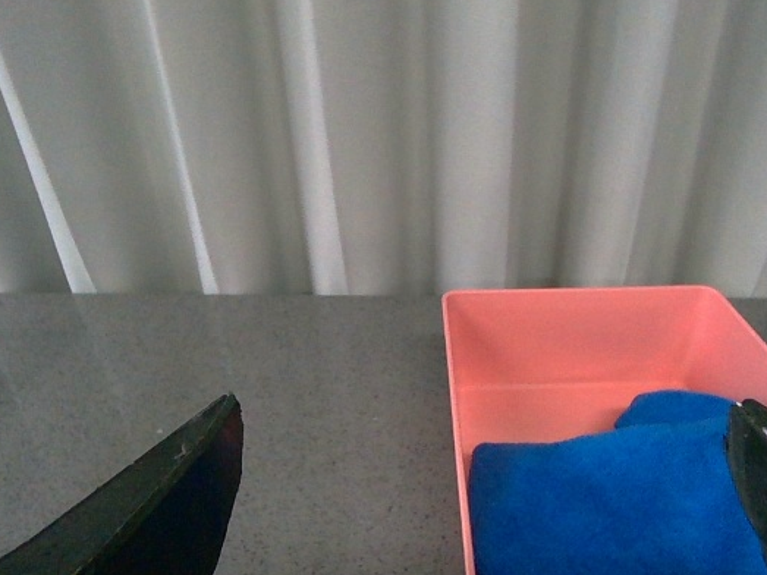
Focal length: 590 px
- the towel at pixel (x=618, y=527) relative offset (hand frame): right by 10.9 cm; down by 23.8 cm; forward by 15.9 cm
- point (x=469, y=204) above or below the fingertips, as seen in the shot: above
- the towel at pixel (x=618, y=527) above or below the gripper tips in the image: below
